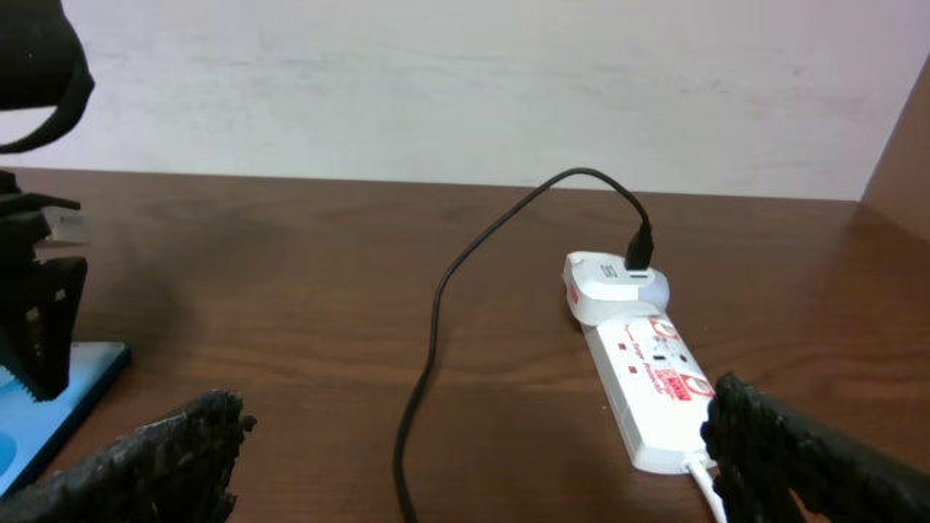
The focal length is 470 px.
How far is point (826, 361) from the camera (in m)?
0.360
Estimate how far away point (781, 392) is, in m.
0.329
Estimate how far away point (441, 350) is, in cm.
35.7
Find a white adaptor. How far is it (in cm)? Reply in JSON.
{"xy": [657, 385], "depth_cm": 29.5}
